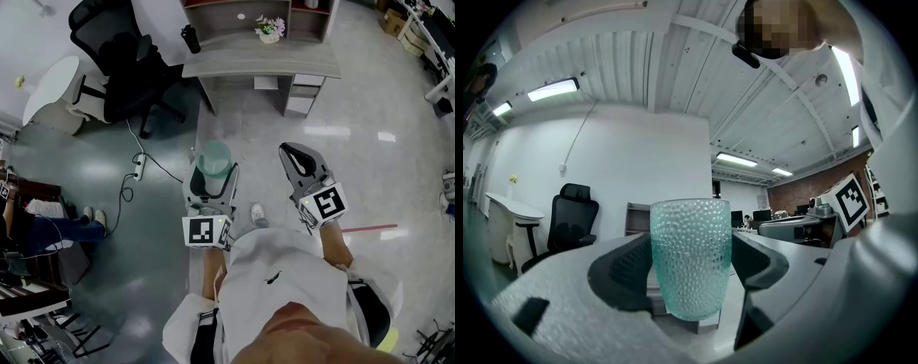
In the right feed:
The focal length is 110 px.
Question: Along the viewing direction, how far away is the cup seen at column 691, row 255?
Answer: 0.06 m

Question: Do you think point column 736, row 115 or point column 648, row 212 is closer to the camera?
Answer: Point column 648, row 212

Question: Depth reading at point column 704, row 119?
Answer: 1.78 m

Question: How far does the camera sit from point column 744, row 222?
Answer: 3.28 m

